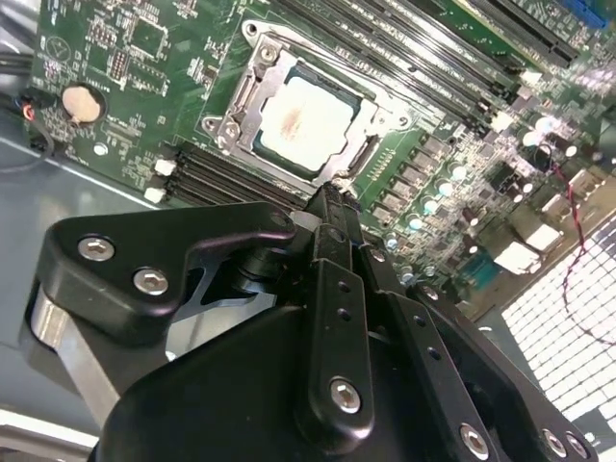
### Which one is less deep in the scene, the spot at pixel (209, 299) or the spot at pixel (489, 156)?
The spot at pixel (209, 299)

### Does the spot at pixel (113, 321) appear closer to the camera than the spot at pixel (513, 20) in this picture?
Yes

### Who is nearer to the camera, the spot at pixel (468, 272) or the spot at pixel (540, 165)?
The spot at pixel (540, 165)

